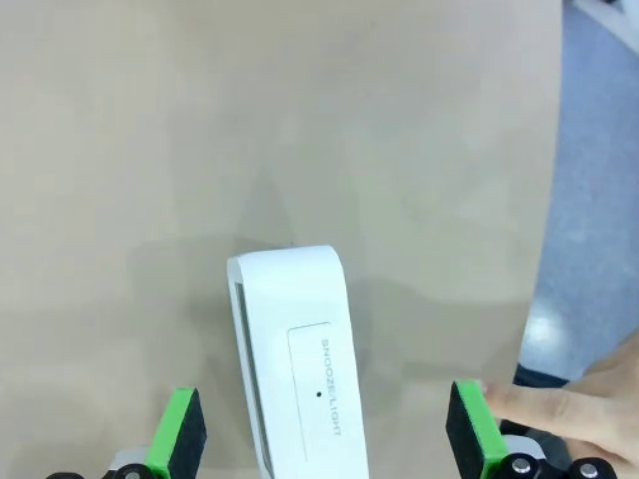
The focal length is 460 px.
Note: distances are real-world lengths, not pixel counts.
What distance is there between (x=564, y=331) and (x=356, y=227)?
149.4 centimetres

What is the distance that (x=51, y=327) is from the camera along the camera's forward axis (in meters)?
0.24

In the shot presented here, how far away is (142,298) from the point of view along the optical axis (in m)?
0.25

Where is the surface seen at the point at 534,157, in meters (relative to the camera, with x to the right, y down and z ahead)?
(0.167, -0.065, 0.330)

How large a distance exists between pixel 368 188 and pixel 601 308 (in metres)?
1.64

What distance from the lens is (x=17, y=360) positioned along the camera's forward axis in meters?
0.23

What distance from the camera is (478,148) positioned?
31.6cm

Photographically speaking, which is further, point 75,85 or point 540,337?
point 540,337

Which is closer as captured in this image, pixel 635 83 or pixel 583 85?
pixel 583 85

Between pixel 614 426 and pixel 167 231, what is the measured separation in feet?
0.82

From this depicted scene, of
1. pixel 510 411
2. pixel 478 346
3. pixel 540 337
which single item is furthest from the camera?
pixel 540 337

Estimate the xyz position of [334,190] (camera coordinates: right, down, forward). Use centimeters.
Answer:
(0.9, -3.0, 28.6)

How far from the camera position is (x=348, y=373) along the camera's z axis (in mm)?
208

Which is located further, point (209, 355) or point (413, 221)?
point (413, 221)

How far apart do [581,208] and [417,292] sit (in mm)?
1523

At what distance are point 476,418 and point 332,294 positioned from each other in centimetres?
10.5

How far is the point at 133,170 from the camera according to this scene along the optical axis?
25.5 centimetres

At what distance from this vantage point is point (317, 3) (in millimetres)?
291

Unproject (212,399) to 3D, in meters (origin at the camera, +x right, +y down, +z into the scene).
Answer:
(-0.064, 0.095, 0.259)

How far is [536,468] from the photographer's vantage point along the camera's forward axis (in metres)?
0.09

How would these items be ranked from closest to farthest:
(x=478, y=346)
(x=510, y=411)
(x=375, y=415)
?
(x=510, y=411) < (x=375, y=415) < (x=478, y=346)

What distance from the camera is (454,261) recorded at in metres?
0.30

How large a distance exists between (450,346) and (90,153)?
0.861 ft
